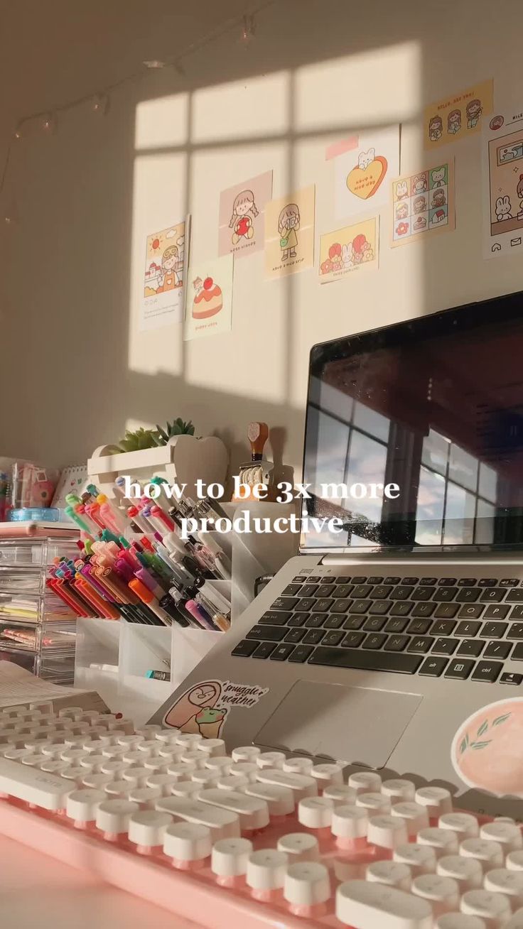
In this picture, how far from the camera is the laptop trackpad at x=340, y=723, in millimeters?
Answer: 624 millimeters
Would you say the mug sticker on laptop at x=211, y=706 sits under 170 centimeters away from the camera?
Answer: yes
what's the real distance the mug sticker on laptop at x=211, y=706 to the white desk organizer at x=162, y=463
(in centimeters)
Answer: 56.9 centimeters
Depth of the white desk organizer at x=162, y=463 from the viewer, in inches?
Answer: 48.1 inches
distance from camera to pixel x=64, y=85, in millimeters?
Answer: 1778 millimeters
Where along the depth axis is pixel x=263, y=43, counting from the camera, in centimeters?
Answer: 133.4 centimeters
